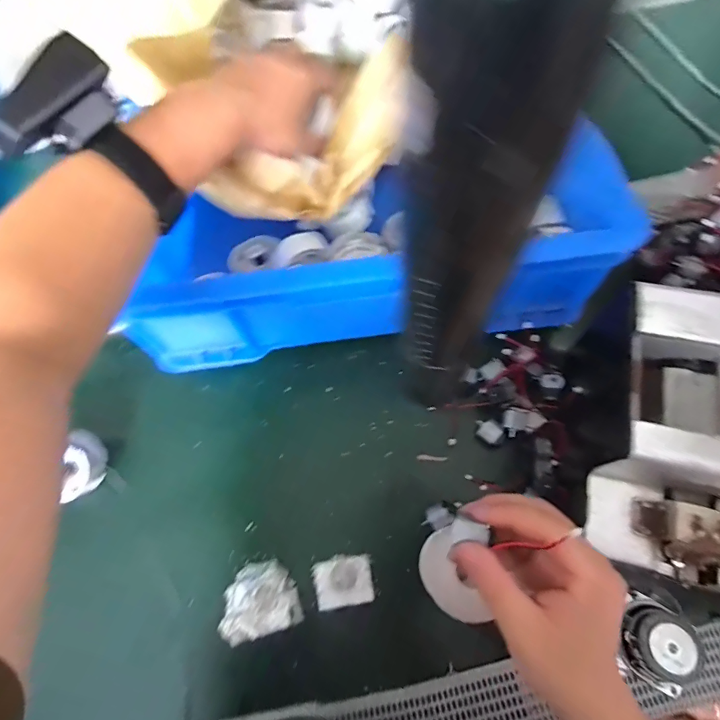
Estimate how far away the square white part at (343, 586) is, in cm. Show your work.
Endpoints: (314, 586), (371, 576)
Physical size: about 5.0 cm
Apparent size = sqrt((371 - 314)^2 + (586 - 576)^2) = 58 px
Focal length: about 430 px
Distance from the camera = focal length * physical size / apparent size = 430 * 5.0 / 58 = 37.1 cm
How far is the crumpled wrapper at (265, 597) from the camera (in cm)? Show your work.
Endpoints: (217, 627), (299, 597)
Physical size: about 7.3 cm
Apparent size = sqrt((299 - 217)^2 + (627 - 597)^2) = 87 px
Distance from the camera = focal length * physical size / apparent size = 430 * 7.3 / 87 = 36.1 cm
